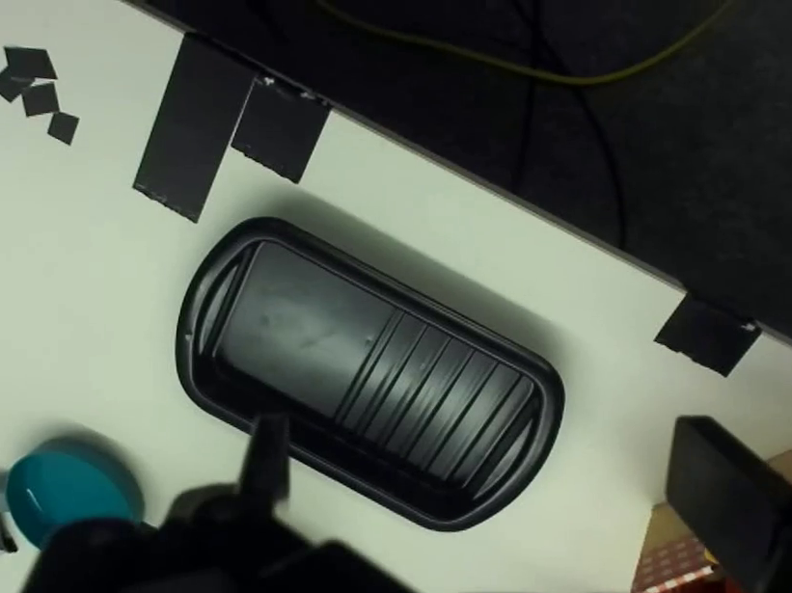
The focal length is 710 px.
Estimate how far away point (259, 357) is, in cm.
50.3
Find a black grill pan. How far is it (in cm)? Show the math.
Pixel: (356, 357)
Edges: (189, 286), (538, 471)
Apparent size = sqrt((538 - 189)**2 + (471 - 286)**2) = 395 px
Actual size ~ 25.7 cm
Distance from the camera = focal length * actual size / apparent size = 710 * 25.7 / 395 = 46.2 cm
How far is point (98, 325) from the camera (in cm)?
52.5
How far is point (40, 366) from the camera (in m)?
0.55
